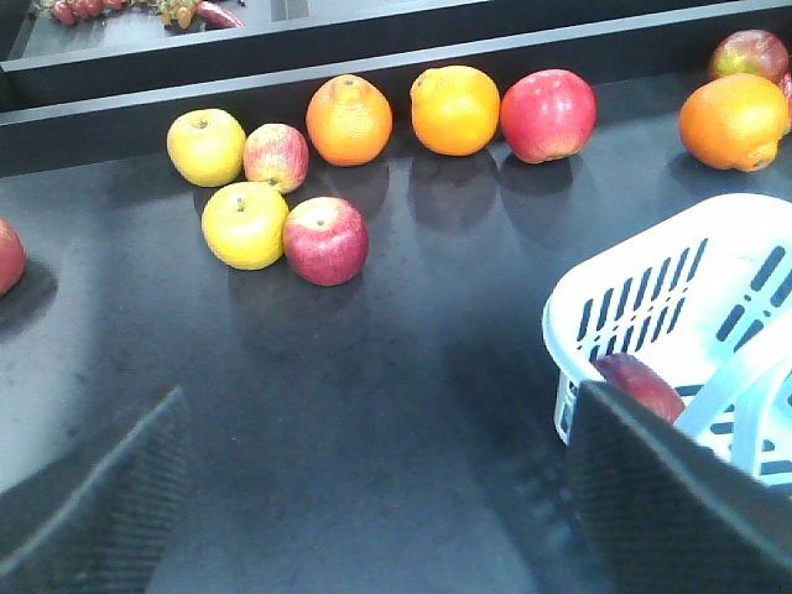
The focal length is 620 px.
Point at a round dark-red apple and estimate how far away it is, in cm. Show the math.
Pixel: (548, 108)
Edges: (502, 124), (595, 105)
Span in the image = √((595 − 502)² + (124 − 105)²) = 95 px
Actual span ≈ 9.0 cm
Distance from the camera = focal length × actual span ÷ span in the image = 620 × 9.0 ÷ 95 = 58.7 cm
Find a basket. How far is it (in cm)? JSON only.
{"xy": [688, 296], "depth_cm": 46.3}
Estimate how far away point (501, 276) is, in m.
0.57
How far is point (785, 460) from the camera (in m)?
0.44
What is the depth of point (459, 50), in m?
0.69
